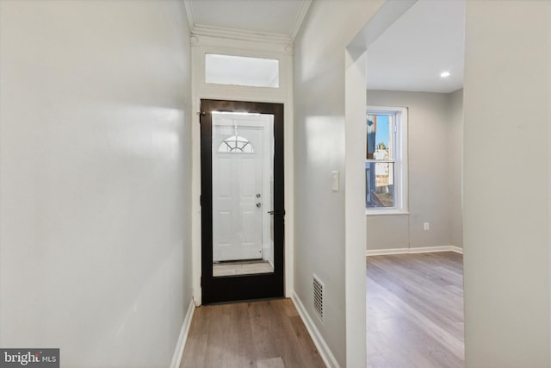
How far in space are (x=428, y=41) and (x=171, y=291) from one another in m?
3.57

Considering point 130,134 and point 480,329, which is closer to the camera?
point 480,329

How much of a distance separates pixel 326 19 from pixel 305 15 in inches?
24.4

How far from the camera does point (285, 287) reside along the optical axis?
2.79 meters

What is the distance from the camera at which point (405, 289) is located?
9.93 feet

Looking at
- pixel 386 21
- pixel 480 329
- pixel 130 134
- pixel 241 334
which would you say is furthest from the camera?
pixel 241 334

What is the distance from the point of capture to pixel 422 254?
14.4 feet

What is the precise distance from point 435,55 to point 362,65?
2446mm

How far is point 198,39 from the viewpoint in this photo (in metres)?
2.61

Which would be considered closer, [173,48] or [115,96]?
[115,96]

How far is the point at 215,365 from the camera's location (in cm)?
175

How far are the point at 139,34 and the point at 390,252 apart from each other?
15.1 ft

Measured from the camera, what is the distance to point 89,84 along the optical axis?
27.3 inches

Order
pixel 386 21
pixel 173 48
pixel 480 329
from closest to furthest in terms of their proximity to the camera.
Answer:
pixel 480 329, pixel 386 21, pixel 173 48

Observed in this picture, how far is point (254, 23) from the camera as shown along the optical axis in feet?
8.26

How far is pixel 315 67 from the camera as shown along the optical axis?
205cm

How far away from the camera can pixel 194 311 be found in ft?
8.16

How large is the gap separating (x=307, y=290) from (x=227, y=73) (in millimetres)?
2357

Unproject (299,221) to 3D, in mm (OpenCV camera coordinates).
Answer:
(241, 386, 2568)

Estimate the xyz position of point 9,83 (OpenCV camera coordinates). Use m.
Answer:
(-0.48, -0.18, 0.46)

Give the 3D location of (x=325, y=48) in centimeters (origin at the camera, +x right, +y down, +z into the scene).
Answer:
(36, -98, 182)

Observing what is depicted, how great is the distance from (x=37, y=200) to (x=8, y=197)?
0.06 meters

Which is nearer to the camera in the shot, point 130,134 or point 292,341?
point 130,134
